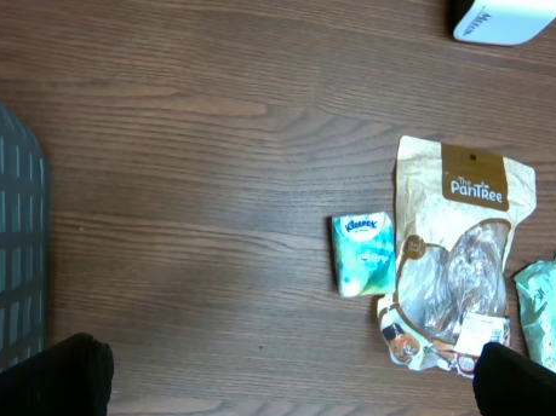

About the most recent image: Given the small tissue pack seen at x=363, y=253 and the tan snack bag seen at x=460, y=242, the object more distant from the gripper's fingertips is the tan snack bag.
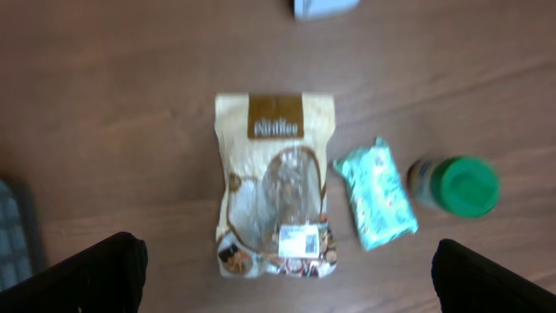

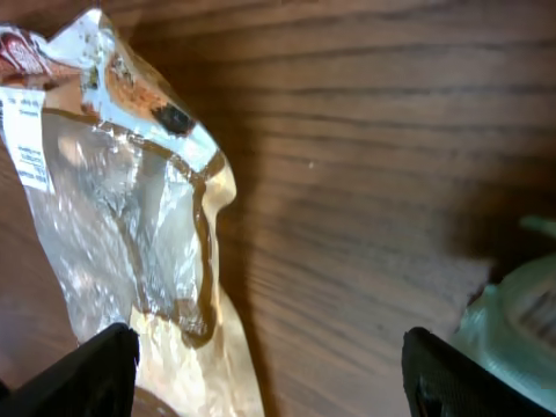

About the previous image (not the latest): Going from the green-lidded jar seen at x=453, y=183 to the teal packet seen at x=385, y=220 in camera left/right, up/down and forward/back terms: 5.7 cm to the left, 5.3 cm down and 5.0 cm forward.
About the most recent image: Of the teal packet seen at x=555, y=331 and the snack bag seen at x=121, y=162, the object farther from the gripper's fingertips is the snack bag.
